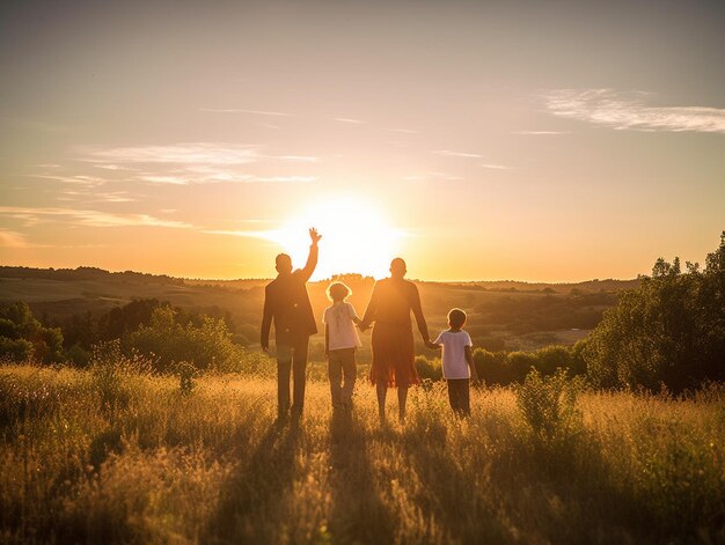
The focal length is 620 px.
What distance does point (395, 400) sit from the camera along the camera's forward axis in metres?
12.6

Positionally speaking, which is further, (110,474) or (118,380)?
(118,380)

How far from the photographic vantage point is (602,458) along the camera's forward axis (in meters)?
7.02

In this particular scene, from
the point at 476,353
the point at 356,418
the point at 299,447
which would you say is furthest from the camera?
the point at 476,353

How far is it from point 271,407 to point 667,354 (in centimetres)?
1666

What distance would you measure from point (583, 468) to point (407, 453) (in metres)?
2.02

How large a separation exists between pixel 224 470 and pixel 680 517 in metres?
4.50

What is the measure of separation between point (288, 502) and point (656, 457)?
138 inches

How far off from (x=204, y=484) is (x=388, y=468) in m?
2.01

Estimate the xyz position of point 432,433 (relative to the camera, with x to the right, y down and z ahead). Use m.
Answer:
(0.96, 2.20, 8.50)

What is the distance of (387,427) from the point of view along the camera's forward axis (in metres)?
9.08

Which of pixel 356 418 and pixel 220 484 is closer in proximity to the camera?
pixel 220 484

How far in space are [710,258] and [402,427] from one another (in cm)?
1790

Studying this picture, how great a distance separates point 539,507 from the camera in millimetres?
5793

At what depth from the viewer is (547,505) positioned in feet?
19.1

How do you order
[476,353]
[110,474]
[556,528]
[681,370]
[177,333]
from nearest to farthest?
[556,528]
[110,474]
[681,370]
[177,333]
[476,353]

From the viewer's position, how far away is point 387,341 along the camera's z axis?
10.2 metres

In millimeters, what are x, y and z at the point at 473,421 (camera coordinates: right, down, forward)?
(1618, 2186, 9102)

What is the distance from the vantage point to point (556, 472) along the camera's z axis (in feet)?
22.9

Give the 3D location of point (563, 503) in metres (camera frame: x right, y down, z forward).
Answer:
(1.87, 2.16, 5.80)

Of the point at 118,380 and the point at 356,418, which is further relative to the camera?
the point at 118,380

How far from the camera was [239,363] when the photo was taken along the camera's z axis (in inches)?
1255

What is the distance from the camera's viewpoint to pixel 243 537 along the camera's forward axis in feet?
16.8
